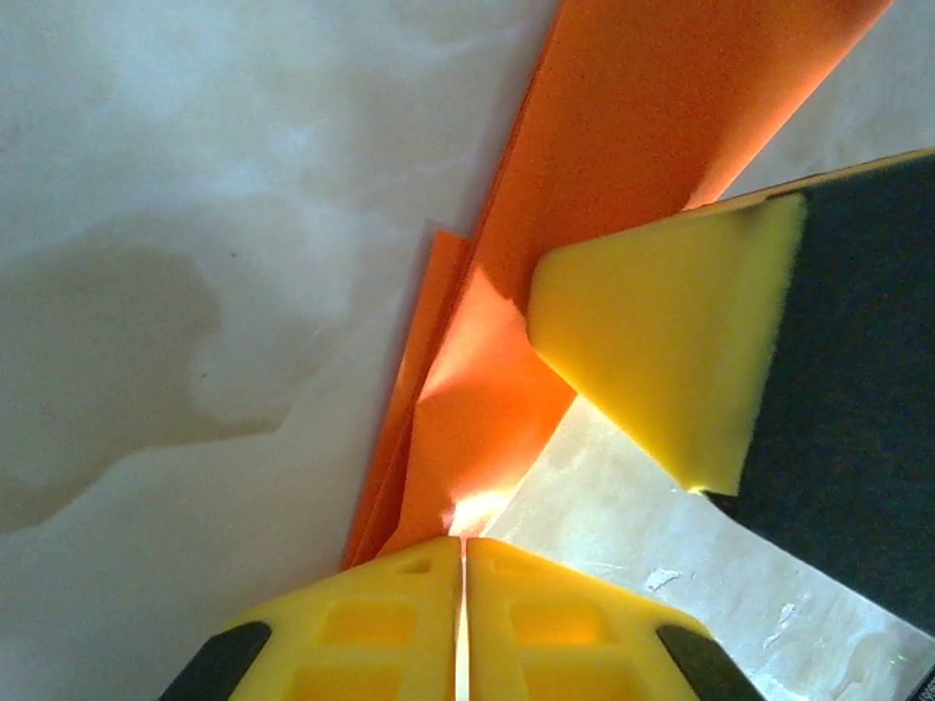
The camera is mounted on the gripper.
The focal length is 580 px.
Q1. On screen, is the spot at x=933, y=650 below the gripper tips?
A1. Yes.

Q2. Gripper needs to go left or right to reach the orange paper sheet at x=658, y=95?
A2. Right.

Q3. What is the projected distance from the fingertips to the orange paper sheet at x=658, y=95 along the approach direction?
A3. 0.038 m.

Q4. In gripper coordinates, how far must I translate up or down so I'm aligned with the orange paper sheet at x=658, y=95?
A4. Up: 0.069 m.

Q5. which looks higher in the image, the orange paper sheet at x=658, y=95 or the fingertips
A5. The orange paper sheet at x=658, y=95.

